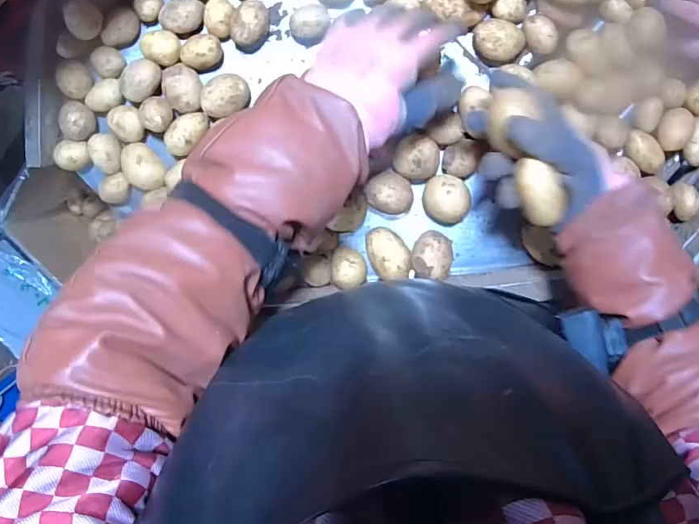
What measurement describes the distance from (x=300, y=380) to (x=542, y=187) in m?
0.248

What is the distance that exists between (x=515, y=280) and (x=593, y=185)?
187 millimetres

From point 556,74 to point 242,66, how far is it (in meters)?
0.337

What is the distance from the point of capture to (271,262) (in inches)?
14.02

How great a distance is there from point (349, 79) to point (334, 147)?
72 millimetres

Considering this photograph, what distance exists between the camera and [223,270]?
11.74 inches

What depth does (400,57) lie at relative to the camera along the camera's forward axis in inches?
14.52

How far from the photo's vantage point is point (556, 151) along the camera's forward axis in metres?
0.359

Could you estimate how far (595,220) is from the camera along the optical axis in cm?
35.7

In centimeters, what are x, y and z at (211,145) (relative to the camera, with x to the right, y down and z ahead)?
(-9.5, -7.9, 32.9)

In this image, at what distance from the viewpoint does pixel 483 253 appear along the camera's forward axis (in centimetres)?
56.2

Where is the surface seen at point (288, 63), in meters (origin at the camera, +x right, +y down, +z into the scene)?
(-0.067, -0.212, 0.508)

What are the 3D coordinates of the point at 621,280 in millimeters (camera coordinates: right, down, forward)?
(206, 17, 344)

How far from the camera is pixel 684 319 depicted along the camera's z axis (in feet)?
1.087

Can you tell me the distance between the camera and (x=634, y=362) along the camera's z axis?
336 millimetres

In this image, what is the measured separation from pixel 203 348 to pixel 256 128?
149mm

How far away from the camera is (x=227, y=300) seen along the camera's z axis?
0.302 meters
